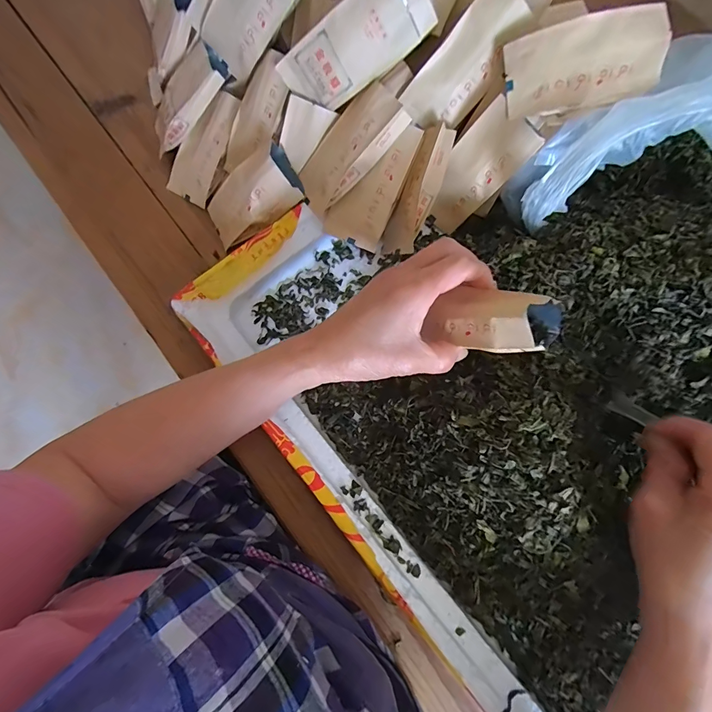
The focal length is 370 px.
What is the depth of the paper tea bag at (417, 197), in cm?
33.1
